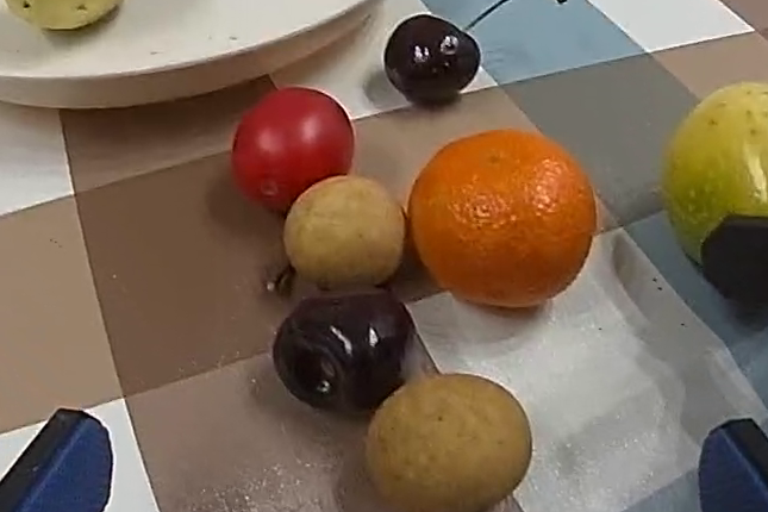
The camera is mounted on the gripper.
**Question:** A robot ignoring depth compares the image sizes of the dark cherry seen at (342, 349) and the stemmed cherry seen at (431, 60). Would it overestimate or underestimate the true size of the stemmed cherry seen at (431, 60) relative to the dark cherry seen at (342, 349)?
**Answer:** underestimate

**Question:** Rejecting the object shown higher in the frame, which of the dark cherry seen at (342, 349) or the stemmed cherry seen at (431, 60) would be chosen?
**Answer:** the dark cherry

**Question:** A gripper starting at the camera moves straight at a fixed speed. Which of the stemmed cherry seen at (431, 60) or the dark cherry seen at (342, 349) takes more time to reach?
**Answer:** the stemmed cherry

